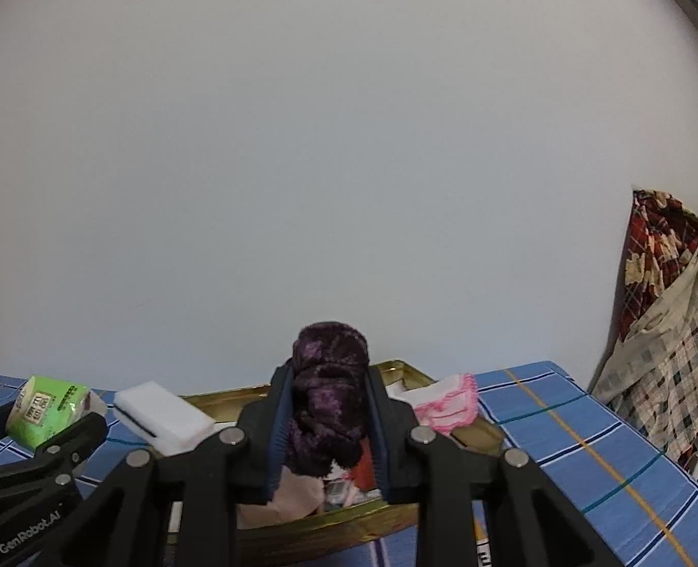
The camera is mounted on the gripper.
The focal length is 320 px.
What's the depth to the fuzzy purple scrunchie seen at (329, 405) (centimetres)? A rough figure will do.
9 cm
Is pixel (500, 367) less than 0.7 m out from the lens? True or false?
True
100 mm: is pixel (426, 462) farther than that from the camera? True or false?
False
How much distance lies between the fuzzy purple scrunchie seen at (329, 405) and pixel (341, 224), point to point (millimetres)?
298 mm
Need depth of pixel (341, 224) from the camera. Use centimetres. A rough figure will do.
37 cm
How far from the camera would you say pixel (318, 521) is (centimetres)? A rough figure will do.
15 cm
